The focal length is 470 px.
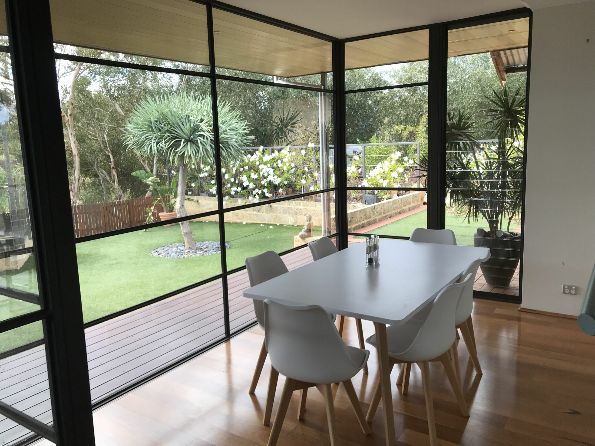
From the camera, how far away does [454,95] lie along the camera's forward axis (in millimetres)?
5094

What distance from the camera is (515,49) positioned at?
4.73m

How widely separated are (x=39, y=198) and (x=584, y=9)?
14.8ft

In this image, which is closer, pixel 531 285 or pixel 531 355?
pixel 531 355

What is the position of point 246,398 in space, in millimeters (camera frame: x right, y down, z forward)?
(-350, 1198, 3238)

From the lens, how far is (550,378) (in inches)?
132

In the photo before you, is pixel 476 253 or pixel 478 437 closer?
pixel 478 437

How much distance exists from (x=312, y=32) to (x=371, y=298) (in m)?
3.69

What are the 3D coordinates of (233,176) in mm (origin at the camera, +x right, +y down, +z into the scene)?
(-586, -420, 4324)

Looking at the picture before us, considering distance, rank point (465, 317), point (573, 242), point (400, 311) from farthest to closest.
1. point (573, 242)
2. point (465, 317)
3. point (400, 311)

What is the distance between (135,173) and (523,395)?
10.1 feet

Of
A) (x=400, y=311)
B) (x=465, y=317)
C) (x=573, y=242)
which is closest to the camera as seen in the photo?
(x=400, y=311)

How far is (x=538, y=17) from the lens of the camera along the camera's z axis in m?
4.30

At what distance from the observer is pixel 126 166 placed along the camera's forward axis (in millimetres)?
3367

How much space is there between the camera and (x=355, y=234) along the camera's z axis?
20.0 ft

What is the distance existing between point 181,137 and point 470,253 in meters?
2.42

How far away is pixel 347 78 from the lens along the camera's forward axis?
18.9 ft

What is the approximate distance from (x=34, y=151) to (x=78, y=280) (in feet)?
2.51

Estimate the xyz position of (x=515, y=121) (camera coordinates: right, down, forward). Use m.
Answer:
(2.21, -1.03, 4.80)

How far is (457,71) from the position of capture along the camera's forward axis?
503 centimetres

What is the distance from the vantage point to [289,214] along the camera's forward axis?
17.0 feet

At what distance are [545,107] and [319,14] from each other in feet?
7.50

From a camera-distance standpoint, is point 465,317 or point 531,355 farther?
point 531,355
